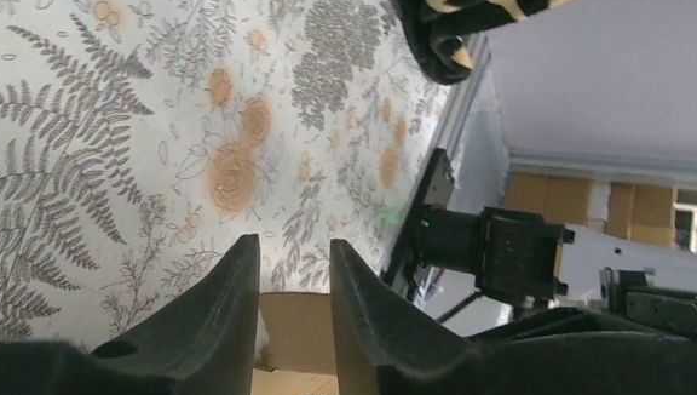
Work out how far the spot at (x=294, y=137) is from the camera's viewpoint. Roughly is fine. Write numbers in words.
thirty-seven centimetres

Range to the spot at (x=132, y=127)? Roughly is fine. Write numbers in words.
twenty-five centimetres

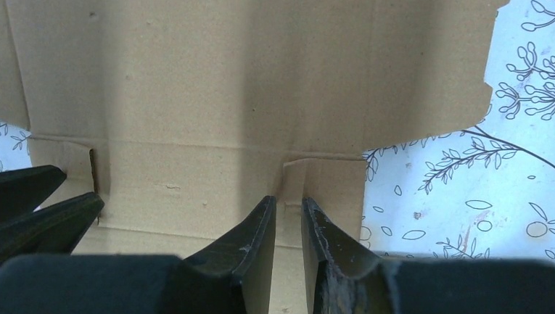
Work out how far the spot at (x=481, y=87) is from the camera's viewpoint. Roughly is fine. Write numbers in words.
thirteen centimetres

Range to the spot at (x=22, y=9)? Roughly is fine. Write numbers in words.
fifteen centimetres

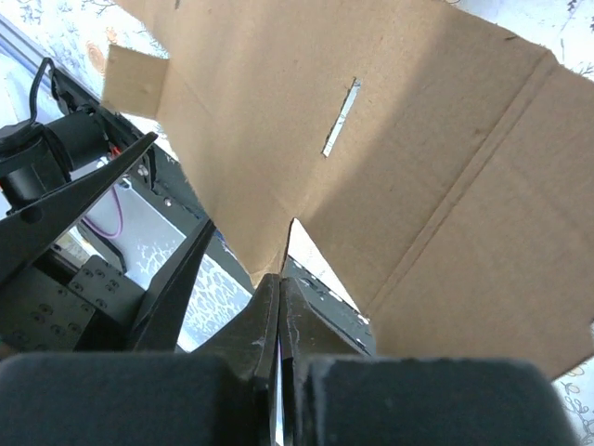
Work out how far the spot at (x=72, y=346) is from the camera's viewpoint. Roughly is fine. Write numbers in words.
seventeen centimetres

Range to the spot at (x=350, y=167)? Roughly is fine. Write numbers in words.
sixteen centimetres

